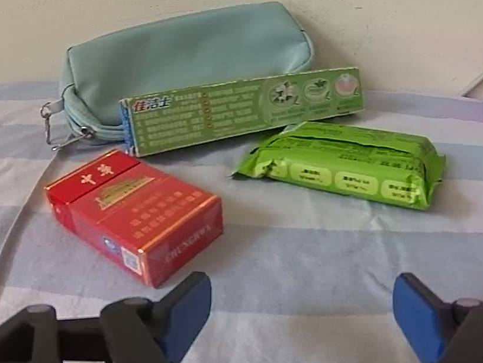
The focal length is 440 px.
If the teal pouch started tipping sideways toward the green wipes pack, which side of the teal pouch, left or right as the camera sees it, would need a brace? right
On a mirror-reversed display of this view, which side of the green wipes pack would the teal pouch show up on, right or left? right
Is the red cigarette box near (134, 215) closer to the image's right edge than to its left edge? no
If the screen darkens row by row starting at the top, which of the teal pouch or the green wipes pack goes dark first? the teal pouch
